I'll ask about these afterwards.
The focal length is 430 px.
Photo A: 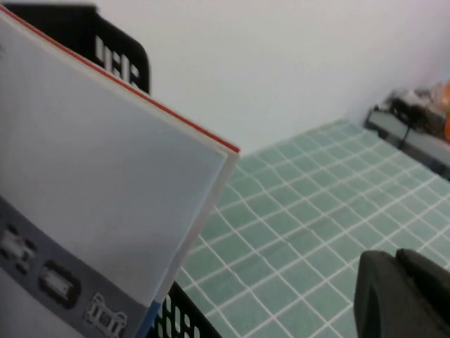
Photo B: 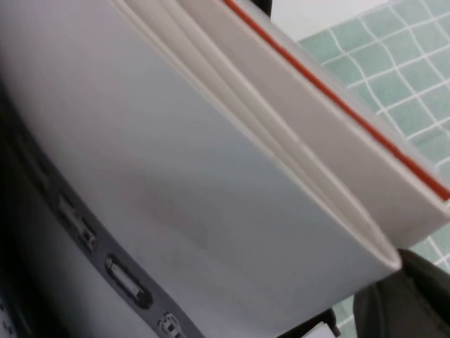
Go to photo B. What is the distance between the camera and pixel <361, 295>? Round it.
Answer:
The photo places pixel <361, 295> at a depth of 11 centimetres.
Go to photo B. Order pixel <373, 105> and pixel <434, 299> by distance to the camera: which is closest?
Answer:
For pixel <373, 105> versus pixel <434, 299>, closer to the camera is pixel <434, 299>.
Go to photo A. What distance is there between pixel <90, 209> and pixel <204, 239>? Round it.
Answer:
The actual distance between pixel <90, 209> and pixel <204, 239> is close to 33 centimetres.
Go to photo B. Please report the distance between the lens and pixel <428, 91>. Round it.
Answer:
Judging by eye, pixel <428, 91> is 50 centimetres from the camera.
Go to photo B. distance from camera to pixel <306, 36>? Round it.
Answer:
The depth of pixel <306, 36> is 50 centimetres.
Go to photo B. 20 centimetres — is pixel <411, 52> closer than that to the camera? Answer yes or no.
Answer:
no
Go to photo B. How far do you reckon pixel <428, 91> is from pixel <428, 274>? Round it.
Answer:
Measured point to point, pixel <428, 91> and pixel <428, 274> are 46 centimetres apart.
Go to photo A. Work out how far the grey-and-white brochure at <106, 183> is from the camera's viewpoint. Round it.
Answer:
From where the picture was taken, the grey-and-white brochure at <106, 183> is about 25 centimetres away.
